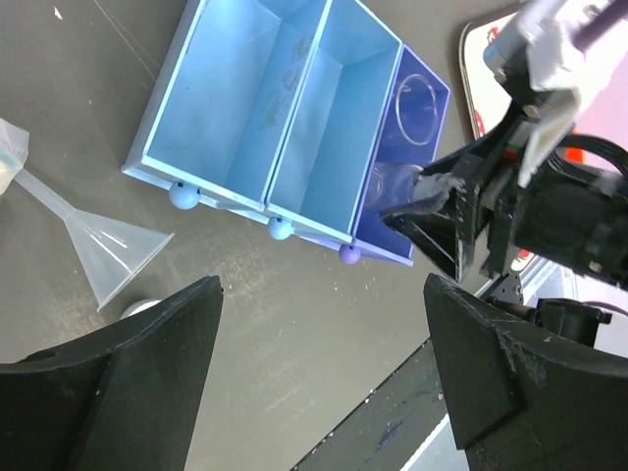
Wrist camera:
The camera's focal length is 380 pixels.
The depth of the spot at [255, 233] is 12.6 inches.
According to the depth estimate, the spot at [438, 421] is 19.4 inches from the camera.
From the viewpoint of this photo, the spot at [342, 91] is 13.6 inches away.
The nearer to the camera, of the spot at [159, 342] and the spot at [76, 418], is the spot at [76, 418].
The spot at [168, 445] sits 3.9 inches from the camera.
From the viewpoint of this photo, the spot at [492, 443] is 3.5 inches away.
